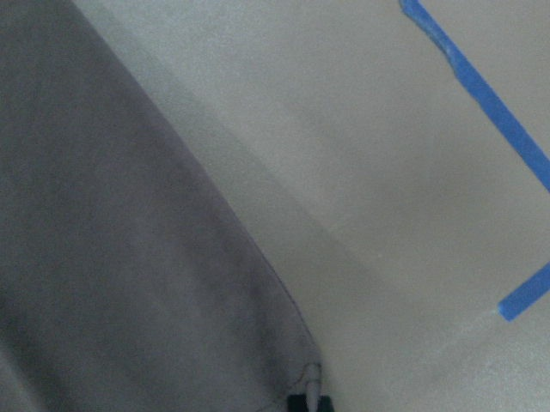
the depth at the point at (x=248, y=50)? (Unit: centimeters) Answer: 19.7
Need depth of the point at (x=406, y=201) from the camera. (Unit: centimeters) Answer: 19.1
Depth of the point at (x=46, y=83) from the viewer? (Unit: centimeters) Answer: 19.6
How far do you reckon the point at (x=225, y=46) is from the point at (x=46, y=83)? (Unit: centimeters) Answer: 9.0
